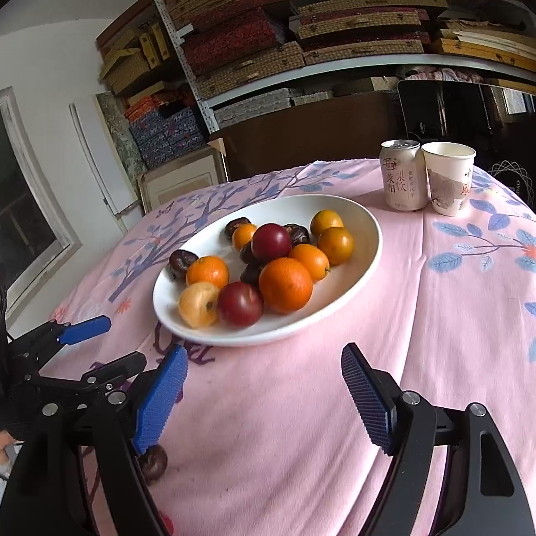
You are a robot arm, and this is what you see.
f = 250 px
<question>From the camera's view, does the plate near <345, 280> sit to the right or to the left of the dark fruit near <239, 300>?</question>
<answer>right</answer>
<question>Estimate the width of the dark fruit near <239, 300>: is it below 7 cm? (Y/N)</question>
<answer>Y</answer>
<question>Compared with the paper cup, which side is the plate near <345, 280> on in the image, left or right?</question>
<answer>left</answer>
